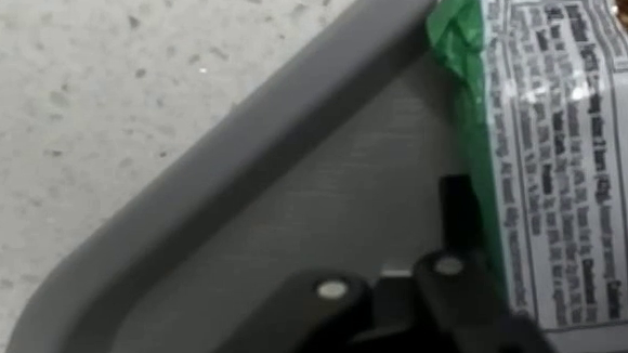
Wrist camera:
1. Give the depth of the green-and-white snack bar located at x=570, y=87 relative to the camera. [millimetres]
138 mm
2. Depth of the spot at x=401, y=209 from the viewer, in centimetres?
19.3 cm
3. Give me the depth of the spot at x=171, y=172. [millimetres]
177 mm
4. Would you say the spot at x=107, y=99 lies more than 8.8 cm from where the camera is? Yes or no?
yes
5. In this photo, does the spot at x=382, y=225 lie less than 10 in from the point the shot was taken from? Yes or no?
yes
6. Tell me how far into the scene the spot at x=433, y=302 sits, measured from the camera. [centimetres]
11.3 cm
